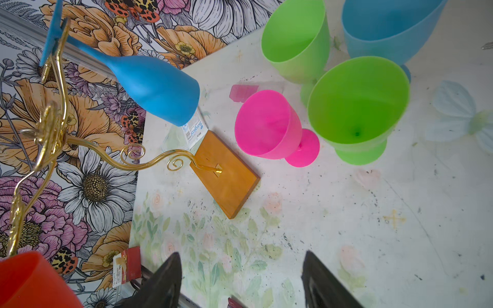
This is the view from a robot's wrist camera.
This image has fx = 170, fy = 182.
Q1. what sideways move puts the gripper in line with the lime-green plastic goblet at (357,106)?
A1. 15.0 cm to the right, more or less.

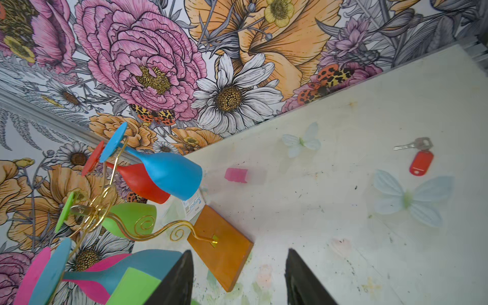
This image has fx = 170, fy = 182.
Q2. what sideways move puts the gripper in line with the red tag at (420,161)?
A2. 32.6 cm to the right, more or less.

